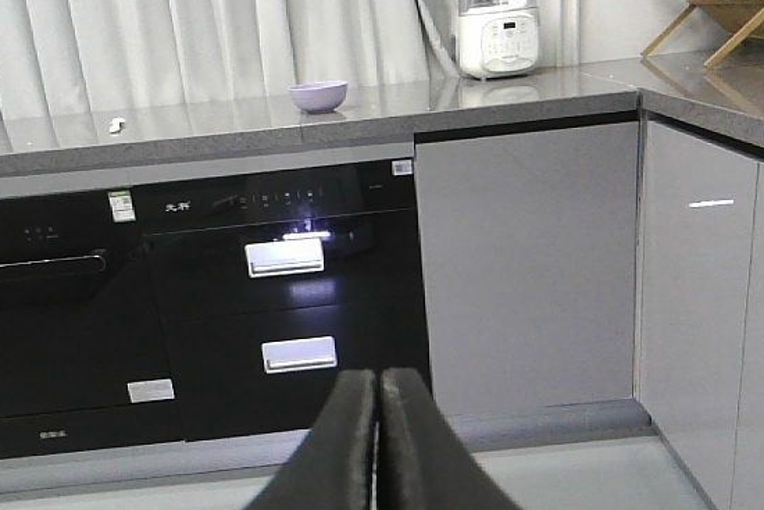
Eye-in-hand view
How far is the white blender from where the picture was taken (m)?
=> 1.68 meters
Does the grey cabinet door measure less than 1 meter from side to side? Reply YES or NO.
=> YES
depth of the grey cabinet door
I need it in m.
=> 1.49 meters
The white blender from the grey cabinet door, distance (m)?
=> 0.63 meters
